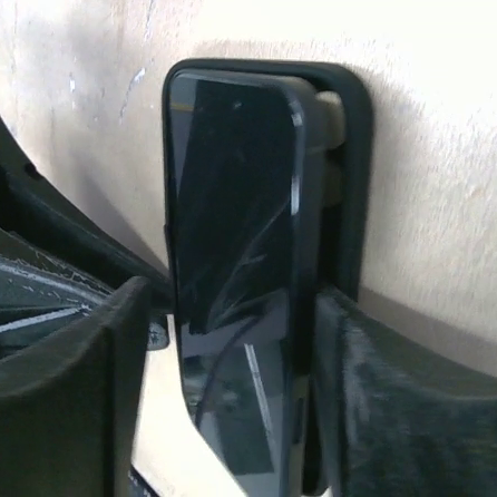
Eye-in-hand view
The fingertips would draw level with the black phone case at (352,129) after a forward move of 19 mm.
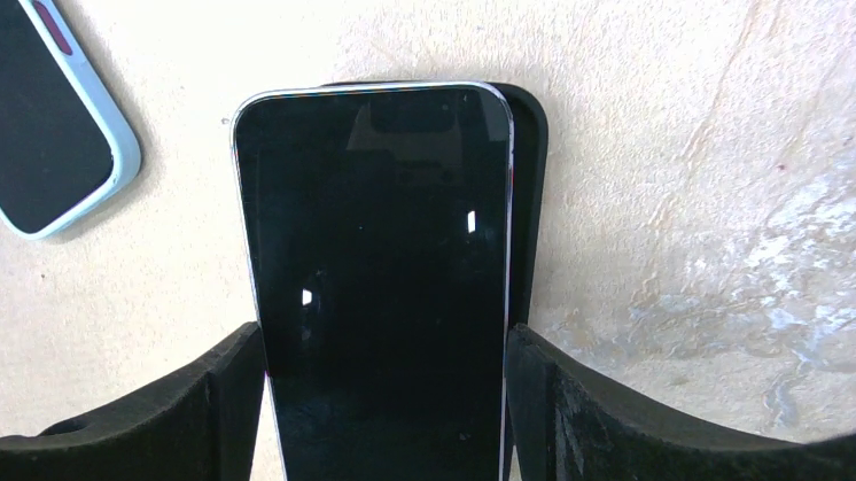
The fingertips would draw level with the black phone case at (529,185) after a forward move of 29 mm.
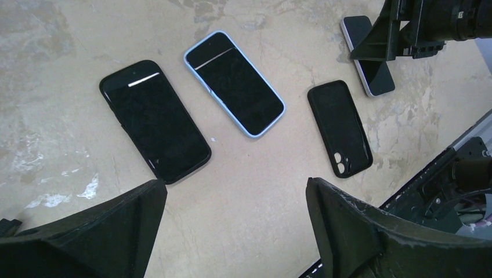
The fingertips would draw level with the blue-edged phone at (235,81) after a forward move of 213 mm.
